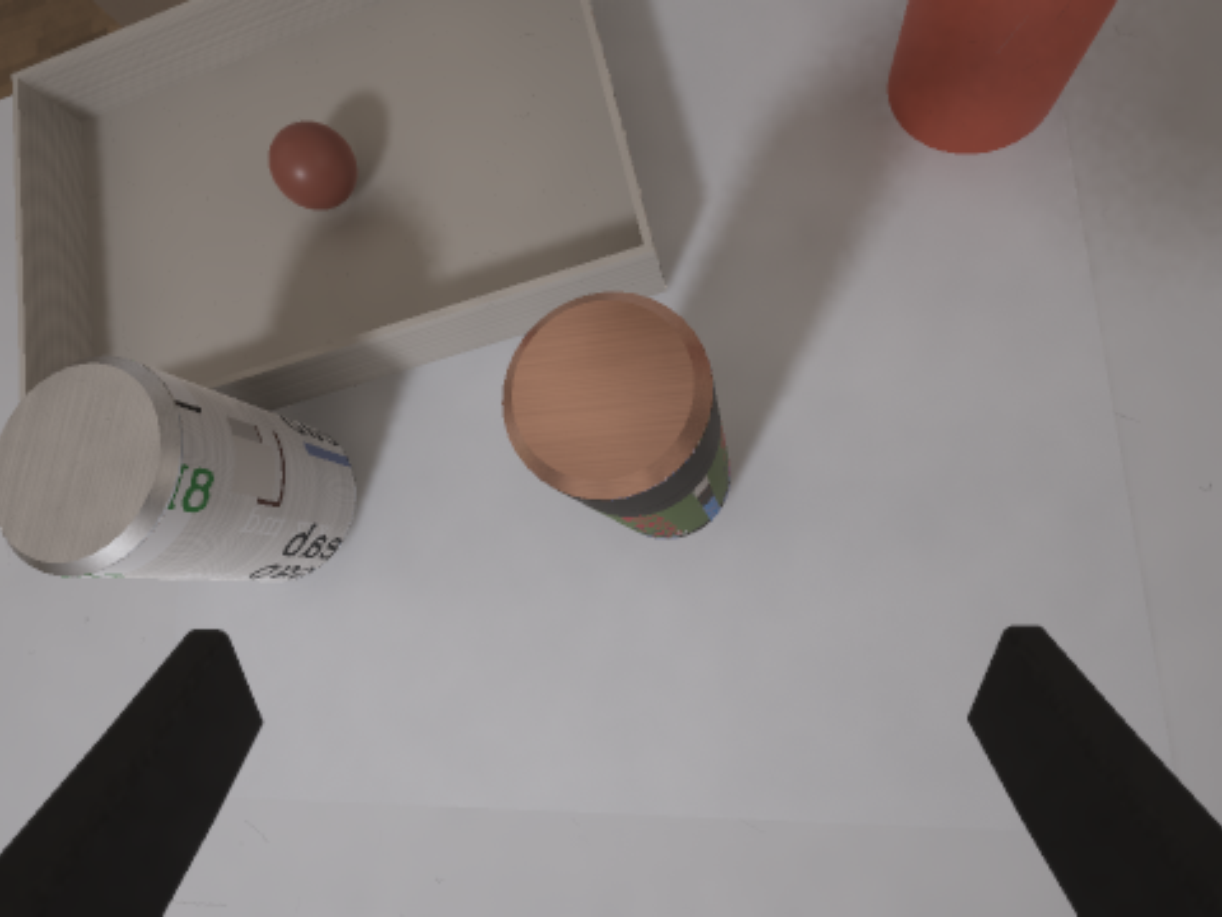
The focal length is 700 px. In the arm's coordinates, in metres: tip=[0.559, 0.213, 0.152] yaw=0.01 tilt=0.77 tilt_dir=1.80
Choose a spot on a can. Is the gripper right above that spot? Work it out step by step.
Can: pixel (619, 413)
Spot straight below the gripper: (707, 623)
Error right in the image ≈ -0.009 m
Error up in the image ≈ 0.053 m
Image right, in the arm's axes = (cos(yaw), sin(yaw)) = (cos(0.01), sin(0.01)) = (1.000, 0.010)
Image up, in the arm's axes = (-sin(yaw), cos(yaw)) = (-0.010, 1.000)
Move = error right × image right + error up × image up = -0.009 × (1.000, 0.010) + 0.053 × (-0.010, 1.000) = (-0.010, 0.053) m
New position = tip + move = (0.559, 0.213) + (-0.010, 0.053) = (0.549, 0.266) m
Distance to move = √((-0.010)² + 0.053²) = 0.054 m
Lined up (within 0.02 m)? 0.054 ≥ 0.02, so no
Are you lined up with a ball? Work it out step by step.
Ball: pixel (311, 166)
Spot straight below the gripper: (707, 623)
Error right in the image ≈ -0.170 m
Error up in the image ≈ 0.206 m
Image right, in the arm's axes = (cos(yaw), sin(yaw)) = (cos(0.01), sin(0.01)) = (1.000, 0.010)
Image up, in the arm's axes = (-sin(yaw), cos(yaw)) = (-0.010, 1.000)
Move = error right × image right + error up × image up = -0.170 × (1.000, 0.010) + 0.206 × (-0.010, 1.000) = (-0.172, 0.204) m
New position = tip + move = (0.559, 0.213) + (-0.172, 0.204) = (0.387, 0.417) m
Distance to move = √((-0.172)² + 0.204²) = 0.267 m
Lined up (within 0.02 m)? 0.267 ≥ 0.02, so no
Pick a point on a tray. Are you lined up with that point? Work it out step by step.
Tray: pixel (263, 276)
Spot straight below the gripper: (707, 623)
Error right in the image ≈ -0.218 m
Error up in the image ≈ 0.173 m
Image right, in the arm's axes = (cos(yaw), sin(yaw)) = (cos(0.01), sin(0.01)) = (1.000, 0.010)
Image up, in the arm's axes = (-sin(yaw), cos(yaw)) = (-0.010, 1.000)
Move = error right × image right + error up × image up = -0.218 × (1.000, 0.010) + 0.173 × (-0.010, 1.000) = (-0.220, 0.171) m
New position = tip + move = (0.559, 0.213) + (-0.220, 0.171) = (0.339, 0.384) m
Distance to move = √((-0.220)² + 0.171²) = 0.279 m
Lined up (within 0.02 m)? 0.279 ≥ 0.02, so no
